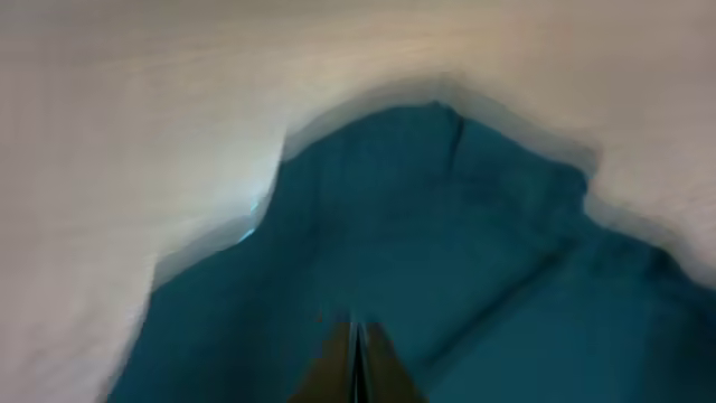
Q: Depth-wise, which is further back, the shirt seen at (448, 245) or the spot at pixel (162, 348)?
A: shirt seen at (448, 245)
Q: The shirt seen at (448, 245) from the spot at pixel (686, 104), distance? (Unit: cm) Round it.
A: 36
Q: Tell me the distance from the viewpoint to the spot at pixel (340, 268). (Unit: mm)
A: 313
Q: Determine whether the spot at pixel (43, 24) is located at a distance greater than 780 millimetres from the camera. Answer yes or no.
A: No
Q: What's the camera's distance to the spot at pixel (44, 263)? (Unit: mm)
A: 276
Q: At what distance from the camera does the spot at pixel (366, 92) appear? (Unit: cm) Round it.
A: 36
